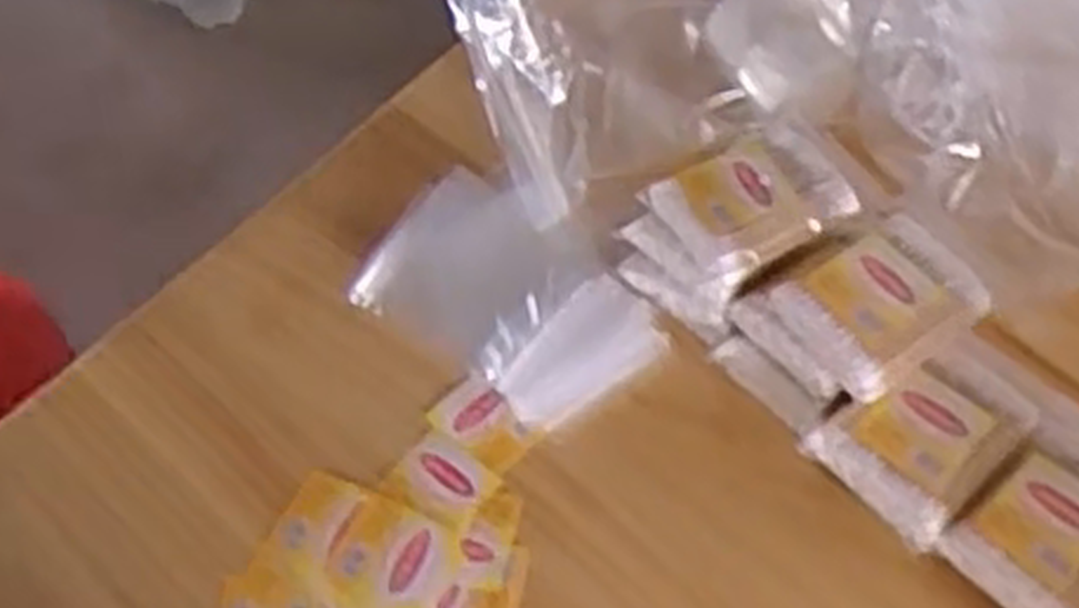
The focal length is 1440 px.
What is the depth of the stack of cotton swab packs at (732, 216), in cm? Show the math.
Edges: (653, 297), (835, 148)
Actual size ≈ 10.5 cm
Apparent size = √((835 - 653)² + (297 - 148)²) = 235 px
Depth = focal length × actual size / apparent size = 1440 × 10.5 / 235 = 64.3 cm
